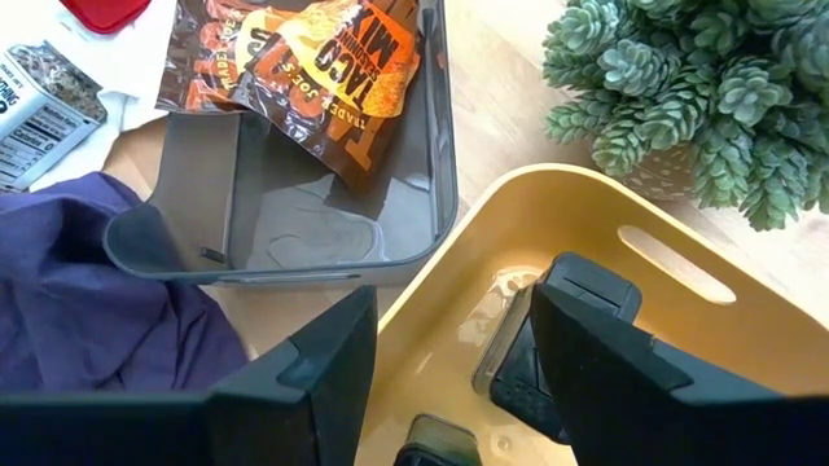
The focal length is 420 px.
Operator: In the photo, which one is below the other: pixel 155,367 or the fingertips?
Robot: pixel 155,367
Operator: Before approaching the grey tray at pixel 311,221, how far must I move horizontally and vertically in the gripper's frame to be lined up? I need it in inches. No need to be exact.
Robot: 3in to the left / 1in down
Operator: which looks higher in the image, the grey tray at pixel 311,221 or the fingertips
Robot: the grey tray at pixel 311,221
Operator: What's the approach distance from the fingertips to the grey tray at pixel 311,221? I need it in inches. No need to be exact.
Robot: 5in
